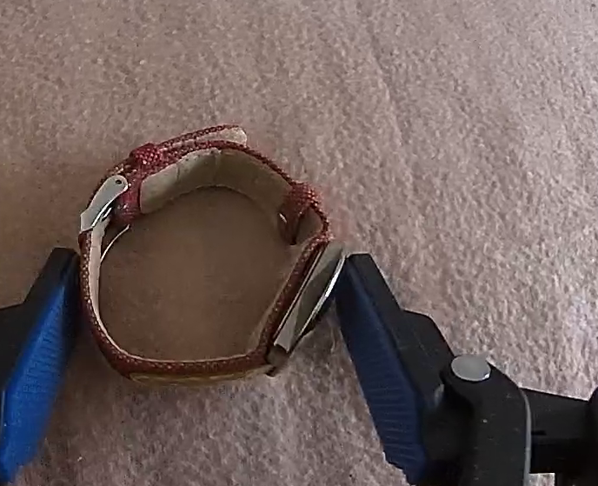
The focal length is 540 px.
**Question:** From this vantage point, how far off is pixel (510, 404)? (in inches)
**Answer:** 3.1 in

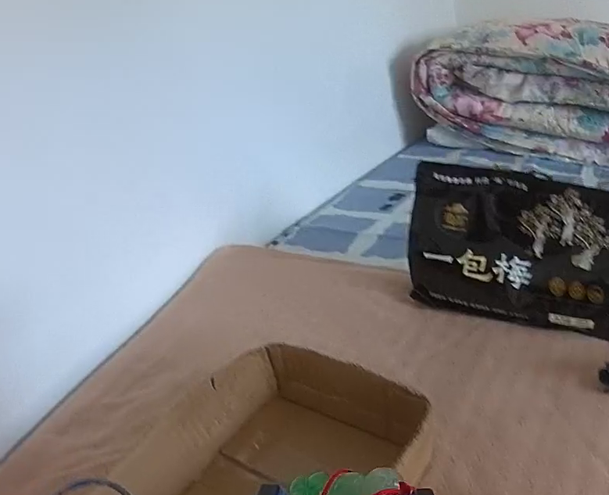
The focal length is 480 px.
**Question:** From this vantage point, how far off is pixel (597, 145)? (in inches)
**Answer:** 35.7 in

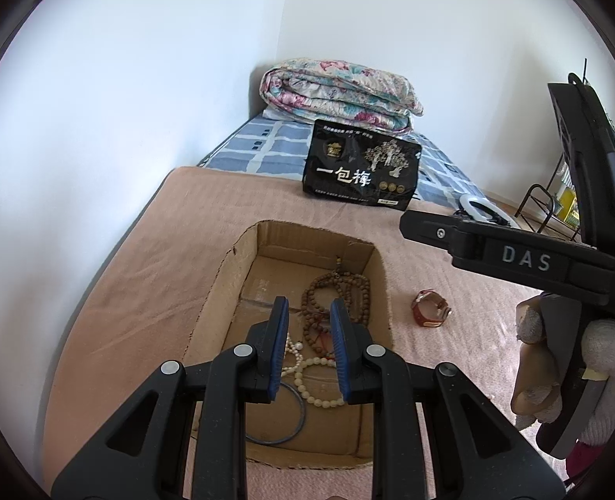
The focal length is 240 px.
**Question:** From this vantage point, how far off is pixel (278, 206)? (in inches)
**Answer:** 17.3 in

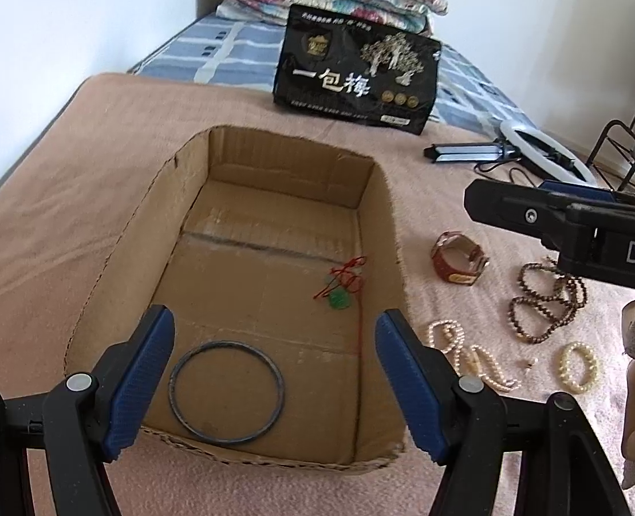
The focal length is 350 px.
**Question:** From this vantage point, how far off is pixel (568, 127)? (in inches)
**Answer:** 65.9 in

